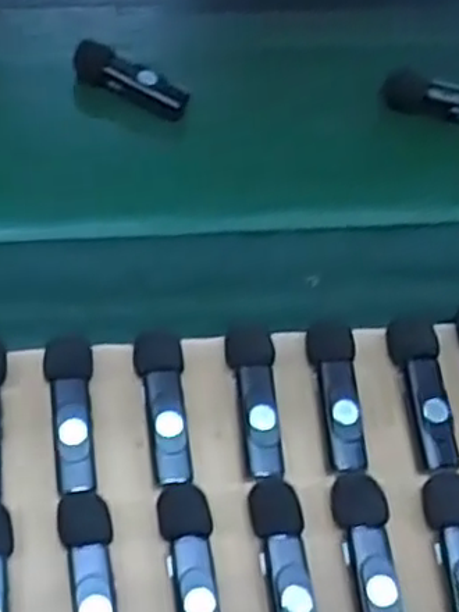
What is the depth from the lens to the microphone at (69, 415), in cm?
32.4
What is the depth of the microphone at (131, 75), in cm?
43.5
